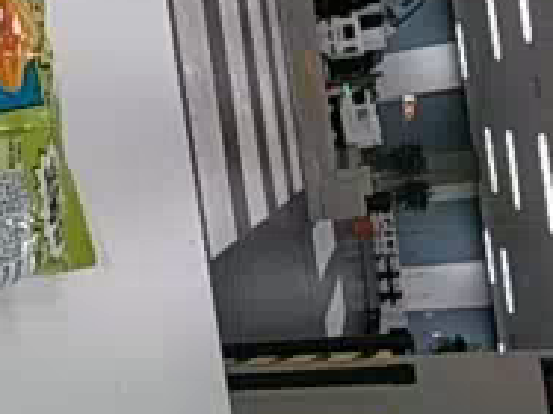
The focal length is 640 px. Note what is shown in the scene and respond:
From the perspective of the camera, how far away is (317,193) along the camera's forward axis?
675.4 cm

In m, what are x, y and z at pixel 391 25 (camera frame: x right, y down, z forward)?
(1.733, -2.802, 10.039)

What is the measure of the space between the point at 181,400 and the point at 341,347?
219.2 cm

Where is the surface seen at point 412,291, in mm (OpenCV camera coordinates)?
(2932, 1846, 14950)

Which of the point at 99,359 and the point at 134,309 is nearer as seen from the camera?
the point at 99,359

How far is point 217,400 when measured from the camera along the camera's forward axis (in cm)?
56.8

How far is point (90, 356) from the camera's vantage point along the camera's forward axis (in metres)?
0.36

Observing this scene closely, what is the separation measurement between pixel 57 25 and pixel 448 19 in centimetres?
1432.6

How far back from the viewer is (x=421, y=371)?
2.78 metres

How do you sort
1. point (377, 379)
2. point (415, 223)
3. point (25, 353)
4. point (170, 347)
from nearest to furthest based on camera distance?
1. point (25, 353)
2. point (170, 347)
3. point (377, 379)
4. point (415, 223)

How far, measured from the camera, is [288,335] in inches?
193.96

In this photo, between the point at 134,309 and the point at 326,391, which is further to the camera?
the point at 326,391

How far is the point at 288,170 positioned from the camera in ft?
18.97

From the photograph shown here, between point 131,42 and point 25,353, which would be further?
point 131,42

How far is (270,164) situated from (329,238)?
335.2 cm

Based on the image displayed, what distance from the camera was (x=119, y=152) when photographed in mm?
425

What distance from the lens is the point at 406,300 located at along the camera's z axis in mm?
14968

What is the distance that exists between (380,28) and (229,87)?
6318 millimetres

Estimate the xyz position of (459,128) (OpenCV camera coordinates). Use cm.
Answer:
(379.3, -167.6, 1413.6)

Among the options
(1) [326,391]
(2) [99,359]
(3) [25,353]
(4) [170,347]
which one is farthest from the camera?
(1) [326,391]

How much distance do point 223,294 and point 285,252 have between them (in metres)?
1.92

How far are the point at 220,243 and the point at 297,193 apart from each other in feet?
9.25

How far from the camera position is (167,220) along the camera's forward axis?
49.7 centimetres
